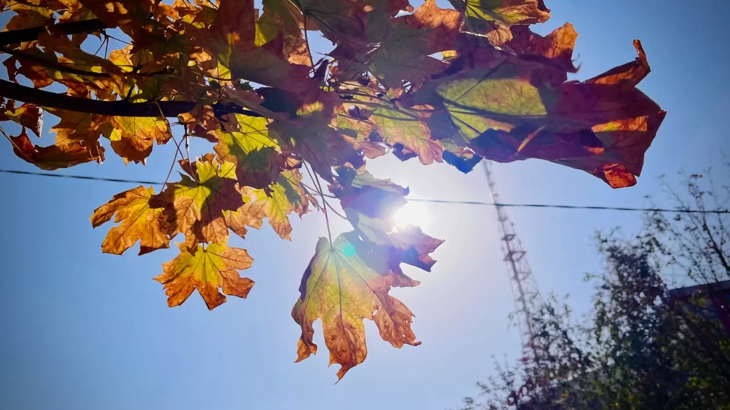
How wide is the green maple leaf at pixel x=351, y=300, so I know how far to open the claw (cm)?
12.8 centimetres
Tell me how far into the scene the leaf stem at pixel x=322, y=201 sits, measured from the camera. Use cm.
39.2 centimetres
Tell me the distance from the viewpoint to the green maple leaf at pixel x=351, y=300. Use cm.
41.8 centimetres
